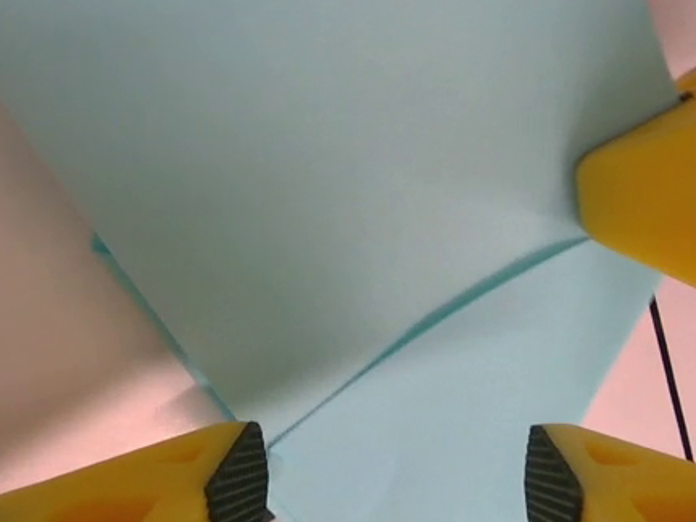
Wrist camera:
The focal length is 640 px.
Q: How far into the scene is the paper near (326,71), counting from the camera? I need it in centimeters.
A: That's 9.6 centimeters.
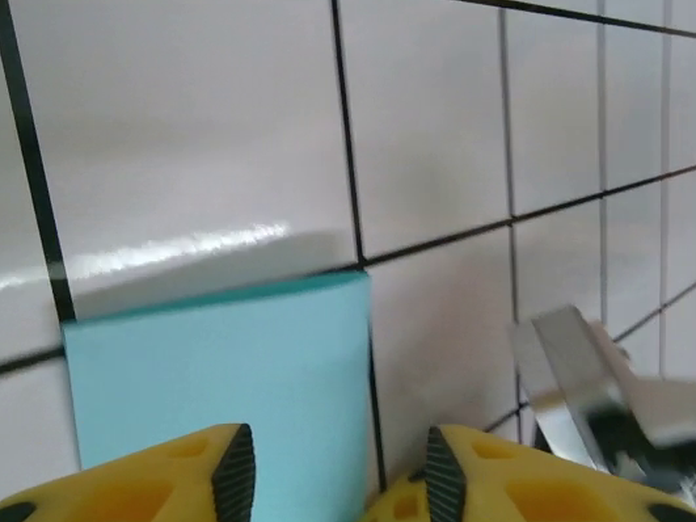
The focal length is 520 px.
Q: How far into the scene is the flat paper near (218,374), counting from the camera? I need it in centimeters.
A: That's 15.5 centimeters.
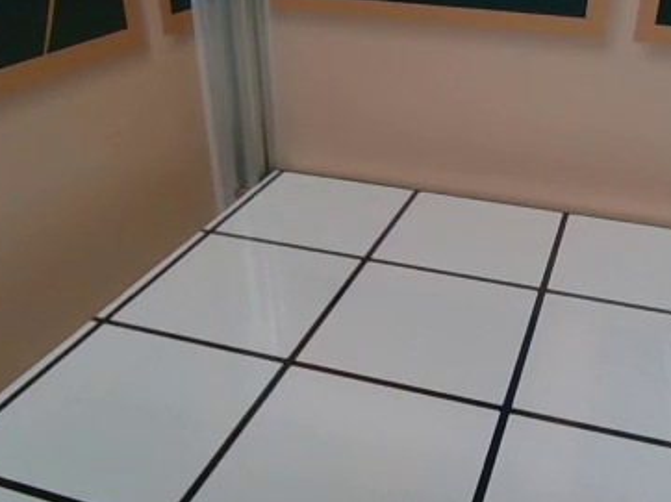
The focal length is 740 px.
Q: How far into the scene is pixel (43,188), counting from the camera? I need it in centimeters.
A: That's 39.5 centimeters.
